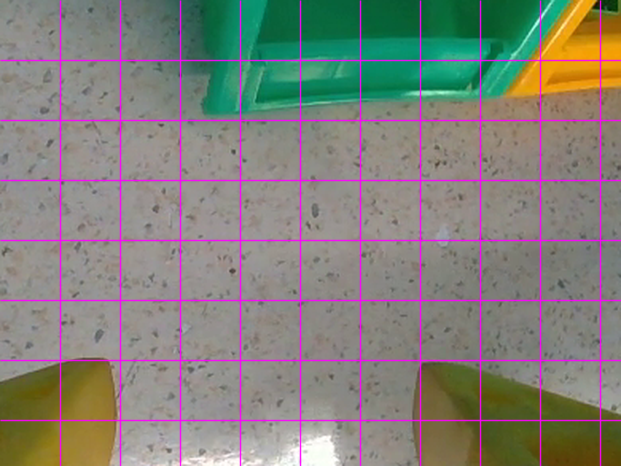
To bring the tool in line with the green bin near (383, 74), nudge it right.
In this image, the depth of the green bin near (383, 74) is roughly twenty-two centimetres.
